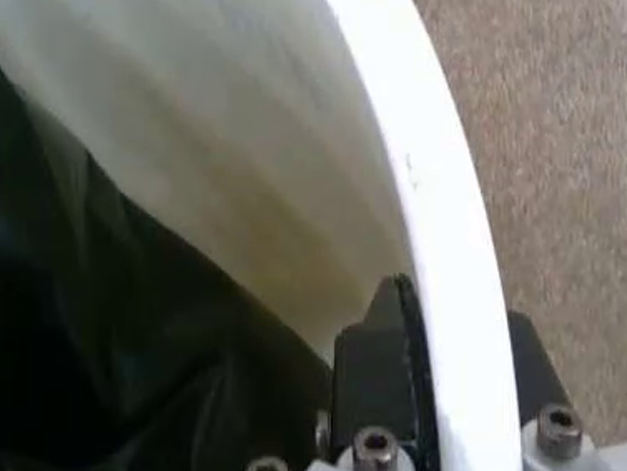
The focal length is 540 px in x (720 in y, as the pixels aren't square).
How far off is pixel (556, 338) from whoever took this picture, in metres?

0.340 m

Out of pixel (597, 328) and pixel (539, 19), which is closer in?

pixel (597, 328)

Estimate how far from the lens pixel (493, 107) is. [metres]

0.390 m

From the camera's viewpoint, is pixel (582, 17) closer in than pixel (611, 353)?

no

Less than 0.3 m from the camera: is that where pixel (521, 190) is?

no

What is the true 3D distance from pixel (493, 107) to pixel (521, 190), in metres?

0.052 m

